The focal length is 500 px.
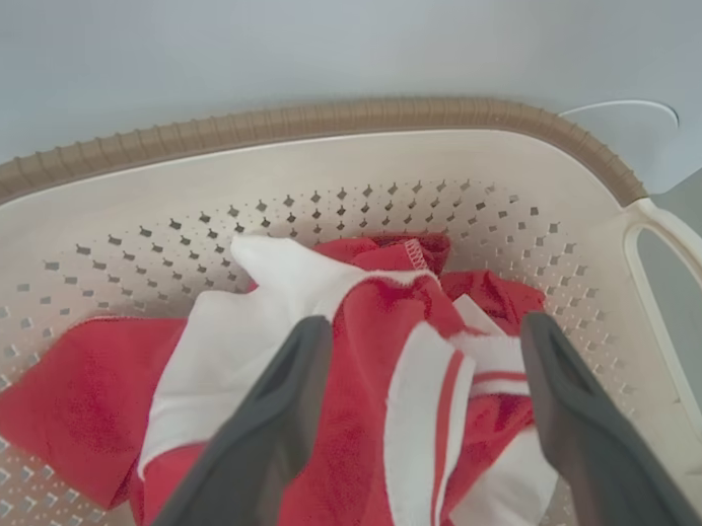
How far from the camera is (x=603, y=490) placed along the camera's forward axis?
0.061m

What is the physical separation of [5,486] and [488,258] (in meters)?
0.249

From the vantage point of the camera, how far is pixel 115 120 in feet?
0.613

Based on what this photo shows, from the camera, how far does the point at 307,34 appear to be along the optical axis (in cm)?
15.5

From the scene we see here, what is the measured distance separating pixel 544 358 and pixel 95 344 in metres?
0.240

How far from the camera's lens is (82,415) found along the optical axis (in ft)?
0.844

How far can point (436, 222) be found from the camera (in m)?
0.248

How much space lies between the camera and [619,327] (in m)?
0.204

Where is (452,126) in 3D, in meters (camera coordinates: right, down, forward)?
(0.042, -0.056, 0.198)

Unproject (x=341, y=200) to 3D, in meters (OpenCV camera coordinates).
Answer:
(-0.004, -0.028, 0.230)

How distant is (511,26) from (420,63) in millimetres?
33

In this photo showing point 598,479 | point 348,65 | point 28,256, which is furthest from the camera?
point 28,256

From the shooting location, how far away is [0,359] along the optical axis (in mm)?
242

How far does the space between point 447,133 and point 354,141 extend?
3.9cm

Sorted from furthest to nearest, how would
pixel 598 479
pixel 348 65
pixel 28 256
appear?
pixel 28 256 → pixel 348 65 → pixel 598 479

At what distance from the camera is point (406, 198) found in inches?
9.18

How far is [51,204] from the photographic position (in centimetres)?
20.8

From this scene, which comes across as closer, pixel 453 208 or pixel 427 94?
pixel 427 94

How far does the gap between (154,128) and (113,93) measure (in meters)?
0.021

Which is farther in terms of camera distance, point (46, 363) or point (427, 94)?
point (46, 363)

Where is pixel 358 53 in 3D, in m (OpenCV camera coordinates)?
(0.003, -0.069, 0.163)
